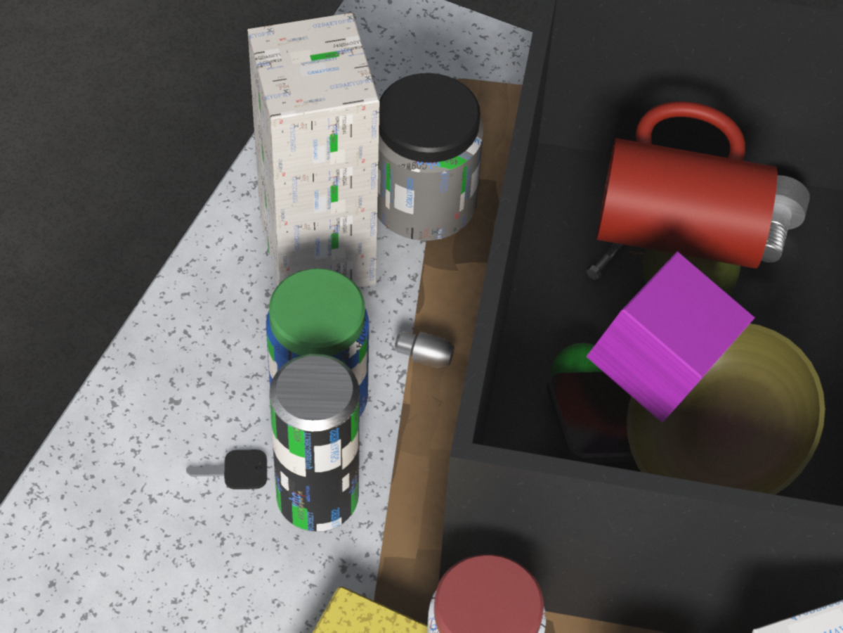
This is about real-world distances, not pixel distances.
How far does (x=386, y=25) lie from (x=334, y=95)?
1.020 feet

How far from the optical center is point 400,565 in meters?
1.191

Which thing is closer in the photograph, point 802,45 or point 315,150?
point 315,150

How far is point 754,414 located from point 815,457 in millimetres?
98

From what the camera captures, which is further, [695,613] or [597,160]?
[597,160]

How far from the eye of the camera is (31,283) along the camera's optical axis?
212.0cm

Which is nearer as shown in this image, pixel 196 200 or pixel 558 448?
pixel 558 448

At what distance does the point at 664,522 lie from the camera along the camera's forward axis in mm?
1058

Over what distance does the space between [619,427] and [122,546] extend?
323 millimetres

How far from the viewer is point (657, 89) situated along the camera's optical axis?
51.74 inches

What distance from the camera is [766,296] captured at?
1312 mm

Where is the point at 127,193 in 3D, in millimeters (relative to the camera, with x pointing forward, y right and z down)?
(2195, -342, -143)

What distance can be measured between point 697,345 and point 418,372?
0.769ft

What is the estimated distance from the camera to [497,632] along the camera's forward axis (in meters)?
1.032

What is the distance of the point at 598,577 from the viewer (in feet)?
3.694

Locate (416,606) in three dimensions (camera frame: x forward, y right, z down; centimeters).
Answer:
(117.5, -0.3, 18.0)

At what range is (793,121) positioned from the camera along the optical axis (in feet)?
4.317
